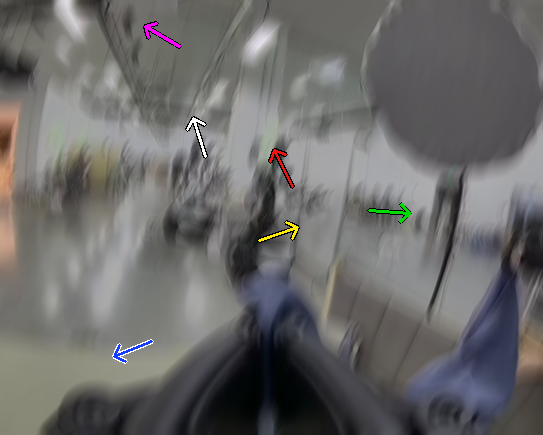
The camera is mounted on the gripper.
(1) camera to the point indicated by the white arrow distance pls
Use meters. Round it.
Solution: Depth: 6.7 m.
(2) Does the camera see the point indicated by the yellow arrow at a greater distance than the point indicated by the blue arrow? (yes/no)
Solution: yes
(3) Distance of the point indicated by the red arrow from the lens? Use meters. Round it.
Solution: 2.6 m.
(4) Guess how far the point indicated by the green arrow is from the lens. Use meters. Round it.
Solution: 8.0 m from the camera.
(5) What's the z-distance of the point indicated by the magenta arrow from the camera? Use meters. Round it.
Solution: Approximately 4.8 m.
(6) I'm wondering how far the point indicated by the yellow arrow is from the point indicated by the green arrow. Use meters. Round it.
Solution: 6.3 m or so.
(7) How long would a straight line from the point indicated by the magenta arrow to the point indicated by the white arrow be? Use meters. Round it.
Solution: Straight line: 3.1 m.
